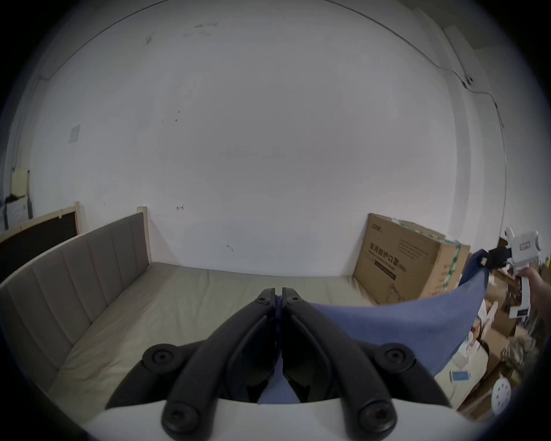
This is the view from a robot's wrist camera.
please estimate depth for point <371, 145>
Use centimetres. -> Maybe 96.3 centimetres.
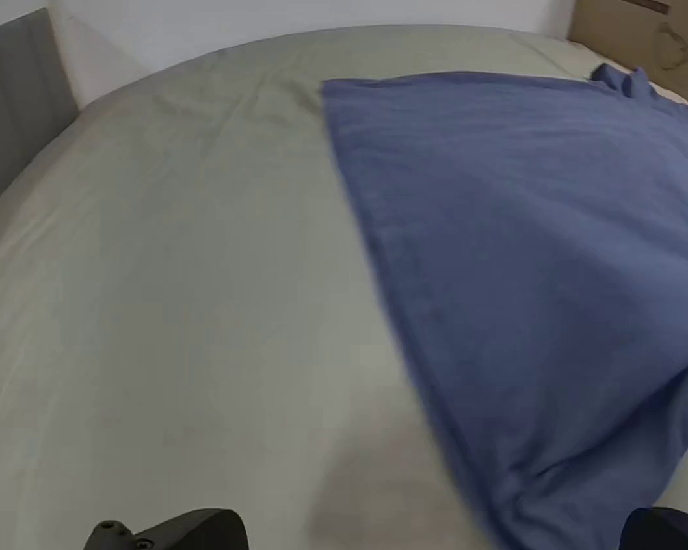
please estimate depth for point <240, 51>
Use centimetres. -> Maybe 83.2 centimetres.
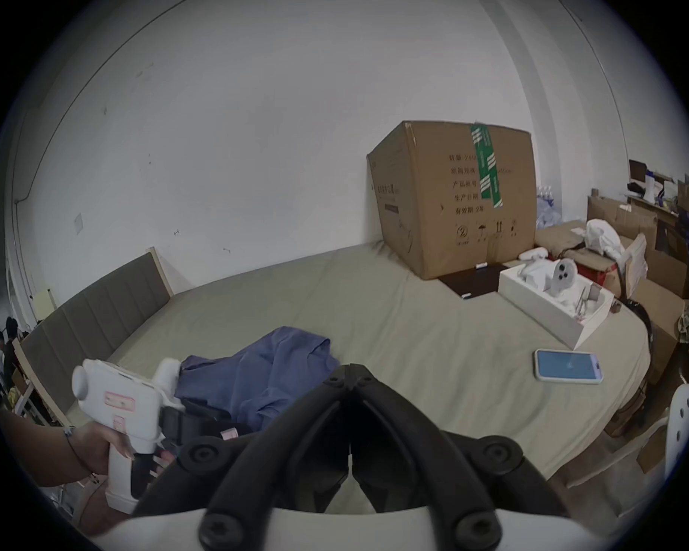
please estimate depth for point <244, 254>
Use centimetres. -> Maybe 119.1 centimetres.
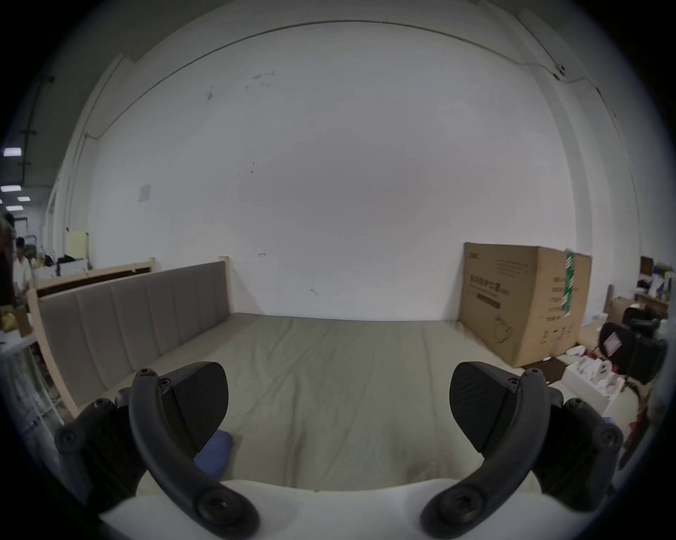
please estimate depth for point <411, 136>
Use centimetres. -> Maybe 102.6 centimetres.
